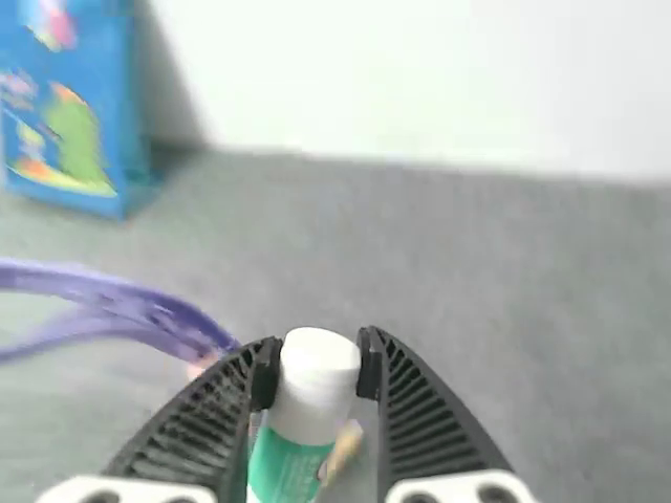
> Distance of the white cap at (316,370) from the lens?
115 millimeters
> For the log: distance between the spot at (444,35) and the white cap at (316,370)?
387 millimeters
> Say the depth of the spot at (622,195).
429 millimeters
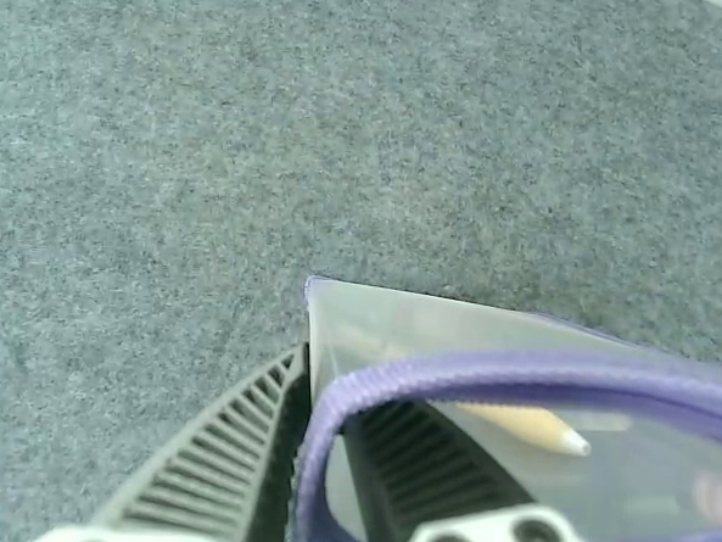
> Distance of the spot at (710,63) from the lens?
380 millimeters
> For the log: distance between the spot at (272,489) and the spot at (710,63)?
423 millimeters
> Say the depth of the spot at (78,205).
289 millimeters
